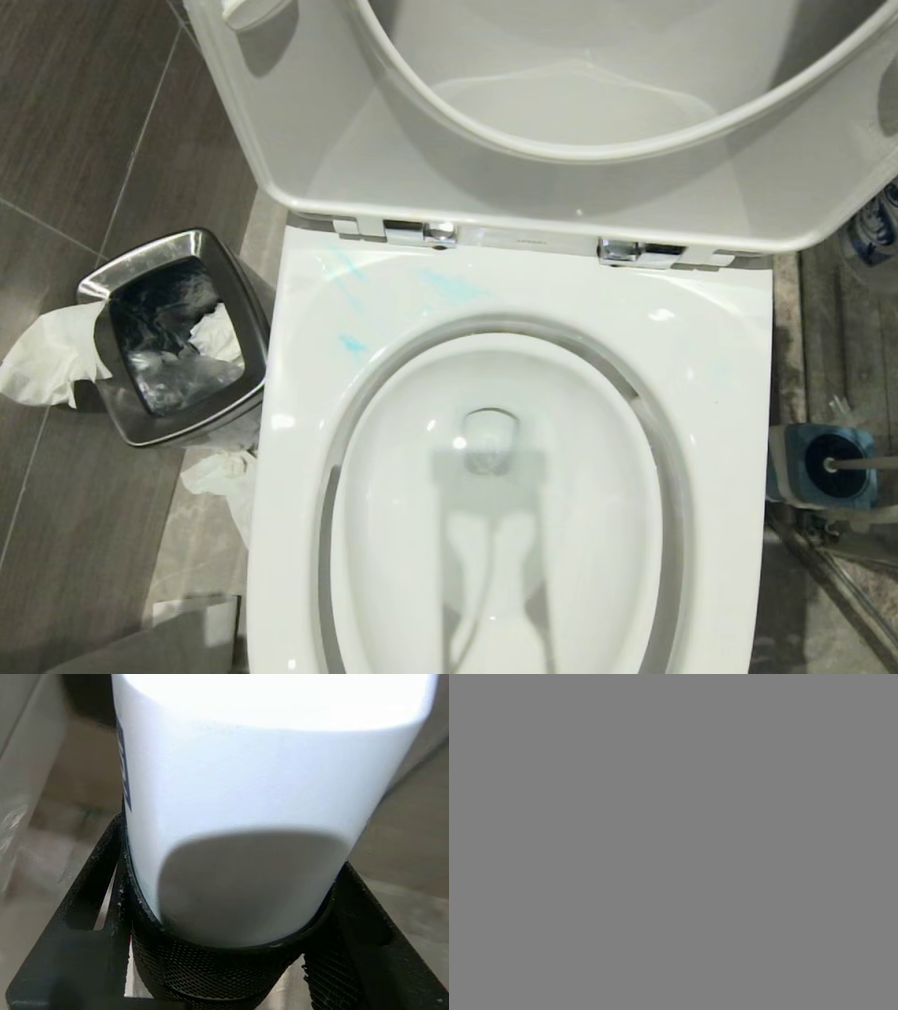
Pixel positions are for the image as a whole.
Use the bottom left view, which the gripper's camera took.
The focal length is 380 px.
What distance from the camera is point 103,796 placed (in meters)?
0.622

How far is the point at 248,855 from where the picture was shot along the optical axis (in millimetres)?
64

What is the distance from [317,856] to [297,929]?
0.023 m

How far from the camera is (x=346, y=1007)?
0.252ft

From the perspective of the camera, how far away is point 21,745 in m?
0.220

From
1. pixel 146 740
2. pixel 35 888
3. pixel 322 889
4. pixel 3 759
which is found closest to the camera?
pixel 146 740

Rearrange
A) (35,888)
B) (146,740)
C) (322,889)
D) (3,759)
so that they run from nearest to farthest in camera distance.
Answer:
(146,740)
(322,889)
(3,759)
(35,888)

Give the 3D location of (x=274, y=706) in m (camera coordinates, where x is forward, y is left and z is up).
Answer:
(0.049, -0.006, 0.017)

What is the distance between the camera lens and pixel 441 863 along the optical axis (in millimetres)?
576

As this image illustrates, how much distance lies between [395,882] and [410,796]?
0.263 meters

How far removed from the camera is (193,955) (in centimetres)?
8.3

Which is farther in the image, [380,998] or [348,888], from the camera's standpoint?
[348,888]

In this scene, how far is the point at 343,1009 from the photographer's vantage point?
7.8cm

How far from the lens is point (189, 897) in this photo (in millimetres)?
73

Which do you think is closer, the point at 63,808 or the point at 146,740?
the point at 146,740

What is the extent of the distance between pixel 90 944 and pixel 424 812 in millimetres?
472

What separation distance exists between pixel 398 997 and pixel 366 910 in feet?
0.073

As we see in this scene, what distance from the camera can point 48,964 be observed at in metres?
0.067

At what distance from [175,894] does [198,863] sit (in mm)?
11

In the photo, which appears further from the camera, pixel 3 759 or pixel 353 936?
pixel 3 759

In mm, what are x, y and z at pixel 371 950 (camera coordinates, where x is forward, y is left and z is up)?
(78, -29, -21)

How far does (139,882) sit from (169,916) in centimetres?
1.0

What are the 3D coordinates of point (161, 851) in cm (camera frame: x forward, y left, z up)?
(6.6, 1.1, -0.2)
